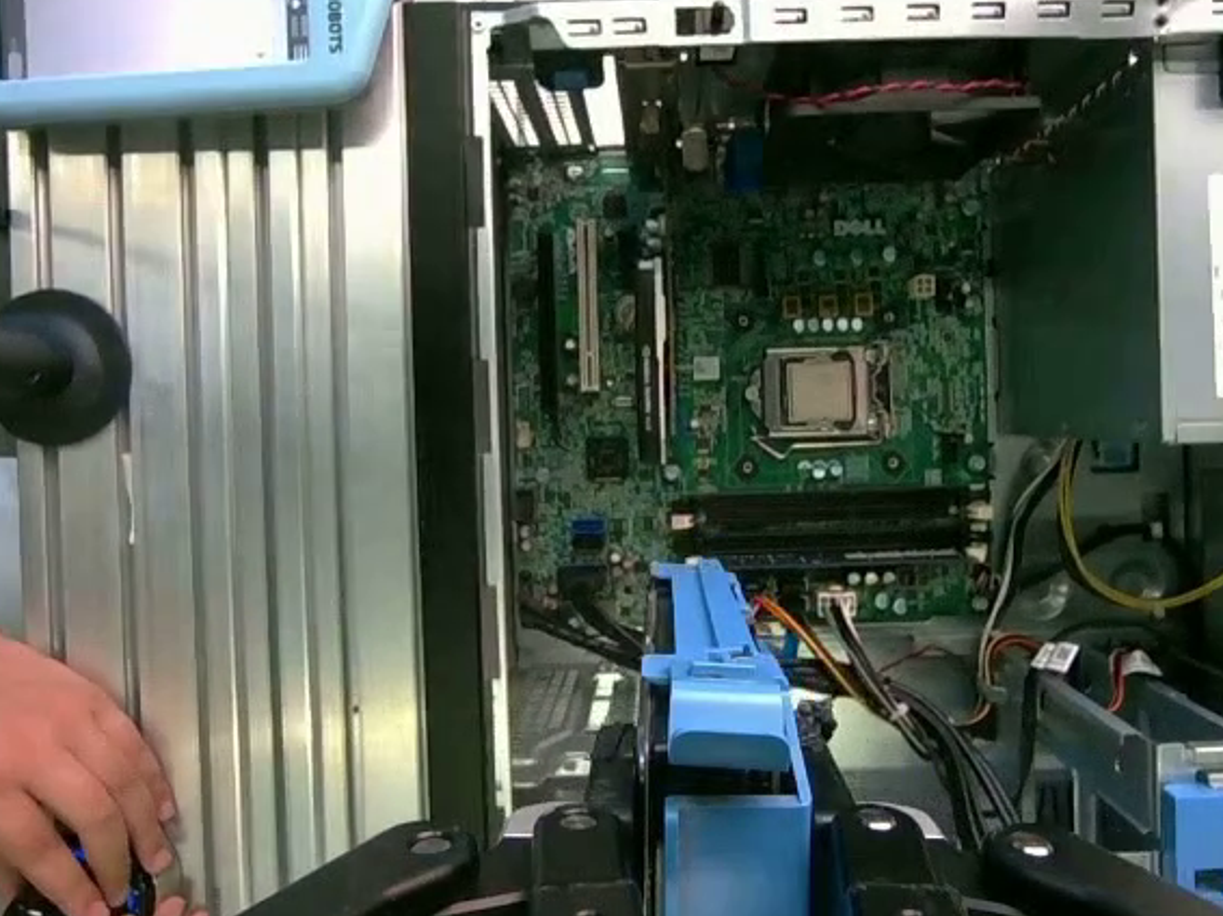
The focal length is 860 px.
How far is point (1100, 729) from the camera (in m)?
0.32
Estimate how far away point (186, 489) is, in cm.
45.8
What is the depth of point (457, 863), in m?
0.10
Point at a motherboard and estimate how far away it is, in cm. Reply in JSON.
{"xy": [753, 389], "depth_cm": 43.5}
